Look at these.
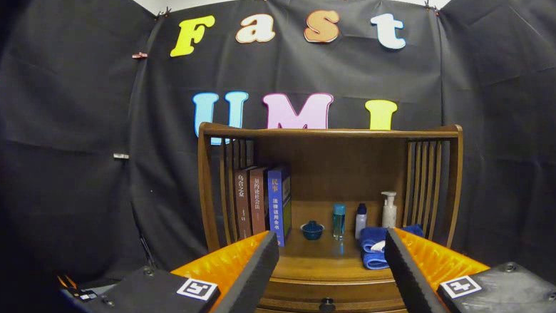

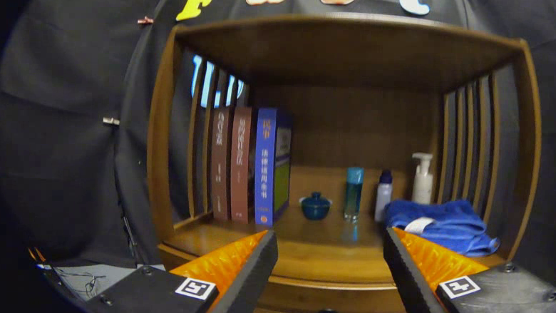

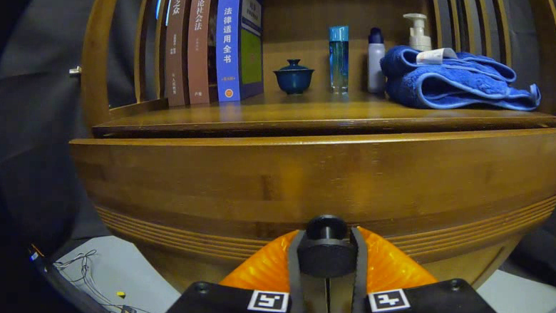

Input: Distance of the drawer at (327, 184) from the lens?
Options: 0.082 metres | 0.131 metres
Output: 0.131 metres
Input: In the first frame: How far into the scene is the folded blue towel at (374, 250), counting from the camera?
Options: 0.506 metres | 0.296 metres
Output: 0.506 metres
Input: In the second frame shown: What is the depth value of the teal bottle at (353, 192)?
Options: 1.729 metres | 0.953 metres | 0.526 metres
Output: 0.526 metres
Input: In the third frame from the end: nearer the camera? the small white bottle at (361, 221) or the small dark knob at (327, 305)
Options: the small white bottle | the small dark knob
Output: the small dark knob
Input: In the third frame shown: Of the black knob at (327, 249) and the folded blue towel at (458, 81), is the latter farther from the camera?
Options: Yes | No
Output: Yes
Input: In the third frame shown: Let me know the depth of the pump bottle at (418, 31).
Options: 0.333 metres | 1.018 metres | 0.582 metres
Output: 0.333 metres
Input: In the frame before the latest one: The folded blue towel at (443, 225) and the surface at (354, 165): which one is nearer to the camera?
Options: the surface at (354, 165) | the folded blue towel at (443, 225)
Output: the folded blue towel at (443, 225)
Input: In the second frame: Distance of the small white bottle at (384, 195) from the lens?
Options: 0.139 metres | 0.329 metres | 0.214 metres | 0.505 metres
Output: 0.505 metres
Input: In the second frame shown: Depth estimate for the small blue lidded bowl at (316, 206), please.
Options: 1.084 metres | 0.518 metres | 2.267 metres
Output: 0.518 metres
